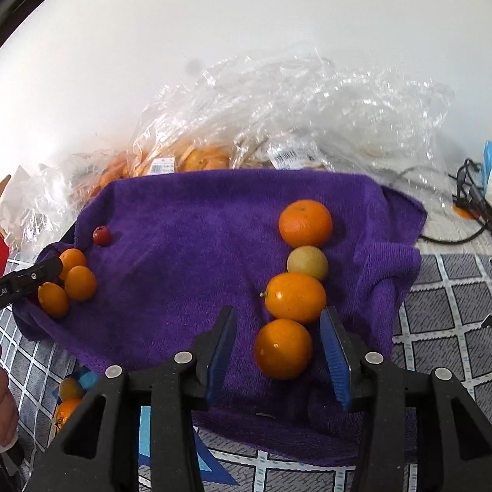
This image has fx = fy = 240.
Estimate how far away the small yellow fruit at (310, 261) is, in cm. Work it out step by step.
Real size ≈ 2.7 cm
Endpoints: (288, 255), (328, 267)
Apparent size = √((328 − 288)² + (267 − 255)²) = 42 px
Depth = focal length × real size ÷ apparent size = 240 × 2.7 ÷ 42 = 15.4 cm
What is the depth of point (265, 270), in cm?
17.3
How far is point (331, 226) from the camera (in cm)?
17.5
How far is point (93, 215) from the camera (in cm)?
23.1
